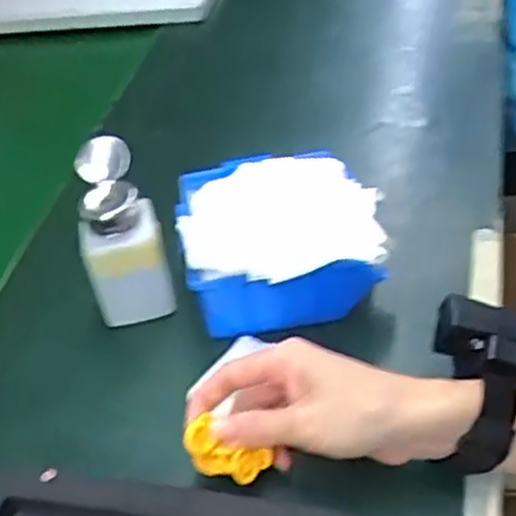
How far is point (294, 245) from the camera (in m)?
0.504
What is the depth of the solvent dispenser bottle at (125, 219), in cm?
53.1
